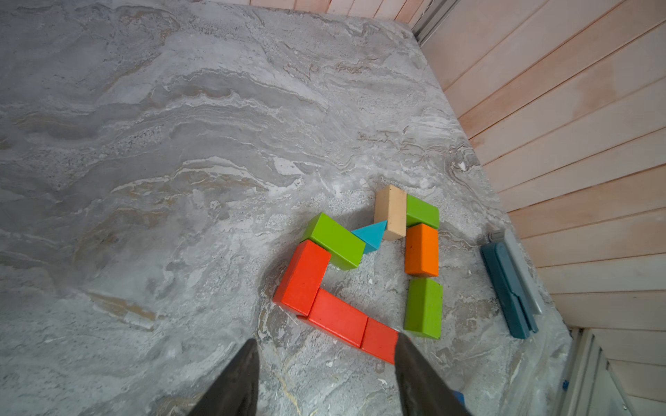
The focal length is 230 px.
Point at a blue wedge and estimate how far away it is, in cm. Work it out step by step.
Location: (371, 234)
Opposite edges: (369, 225), (376, 249)
Apparent span = √((376 − 369)² + (249 − 225)²) = 25 px
Actual span ≈ 2.7 cm
Depth = focal length × actual span / apparent span = 230 × 2.7 / 25 = 24.8 cm
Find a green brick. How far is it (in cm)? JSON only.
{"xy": [334, 239], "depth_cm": 23.7}
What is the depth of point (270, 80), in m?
0.289
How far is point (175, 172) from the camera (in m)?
0.212
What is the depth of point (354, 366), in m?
0.242
